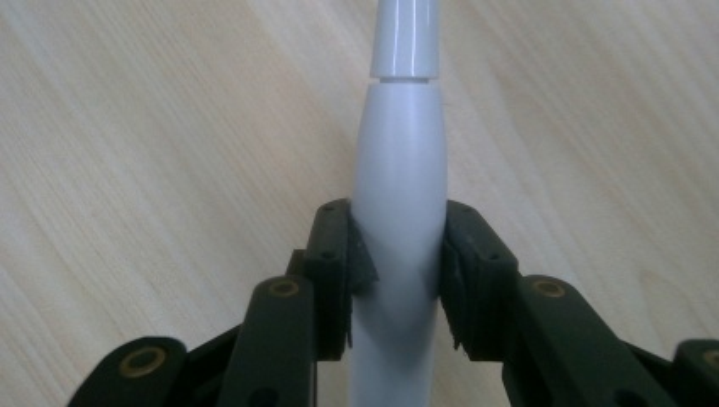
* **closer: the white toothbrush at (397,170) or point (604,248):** the white toothbrush at (397,170)
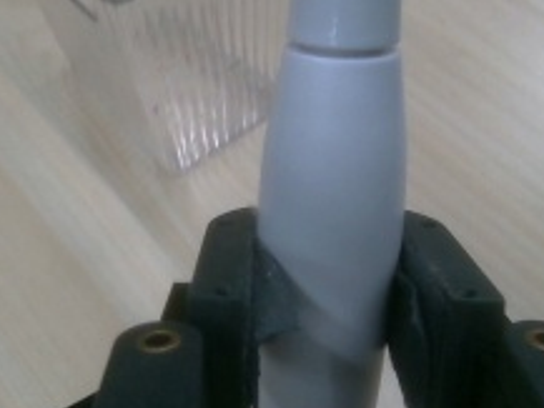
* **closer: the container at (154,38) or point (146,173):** the container at (154,38)
